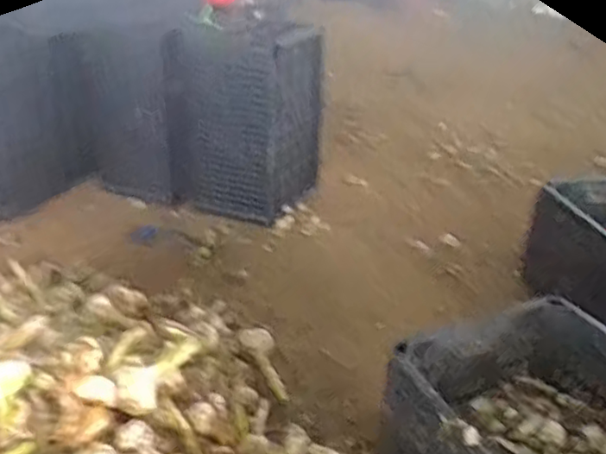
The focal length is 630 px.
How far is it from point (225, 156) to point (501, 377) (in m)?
0.817

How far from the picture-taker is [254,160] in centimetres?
144.8

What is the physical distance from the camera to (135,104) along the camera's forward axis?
1.524 metres

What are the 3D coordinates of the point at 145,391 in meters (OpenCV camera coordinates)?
(-0.186, 0.195, 0.749)

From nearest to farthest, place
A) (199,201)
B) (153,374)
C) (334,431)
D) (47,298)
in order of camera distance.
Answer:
(153,374)
(334,431)
(47,298)
(199,201)

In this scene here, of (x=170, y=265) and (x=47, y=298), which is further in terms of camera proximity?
(x=170, y=265)

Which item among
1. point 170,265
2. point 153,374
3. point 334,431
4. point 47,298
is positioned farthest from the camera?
point 170,265

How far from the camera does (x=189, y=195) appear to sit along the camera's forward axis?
1.579 m

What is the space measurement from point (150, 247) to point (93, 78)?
1.418 ft

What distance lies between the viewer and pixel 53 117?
5.079ft

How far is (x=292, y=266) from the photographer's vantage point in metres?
1.414

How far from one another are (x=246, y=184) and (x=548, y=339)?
796 millimetres

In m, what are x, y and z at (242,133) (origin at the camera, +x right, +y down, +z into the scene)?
(-0.137, -0.211, 1.427)

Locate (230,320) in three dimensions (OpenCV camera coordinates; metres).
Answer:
(-0.139, 0.181, 1.220)

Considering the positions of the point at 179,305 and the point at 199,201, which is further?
the point at 199,201

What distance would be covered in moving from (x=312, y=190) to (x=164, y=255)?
1.420 ft

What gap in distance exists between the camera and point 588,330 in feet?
2.800

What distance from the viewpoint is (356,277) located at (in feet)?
4.554

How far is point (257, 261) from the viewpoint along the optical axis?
1425 millimetres

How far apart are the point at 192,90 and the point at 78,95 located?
31.0cm

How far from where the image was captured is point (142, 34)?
1.459 m

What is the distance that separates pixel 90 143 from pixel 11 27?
1.037 feet

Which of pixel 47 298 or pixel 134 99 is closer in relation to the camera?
pixel 47 298
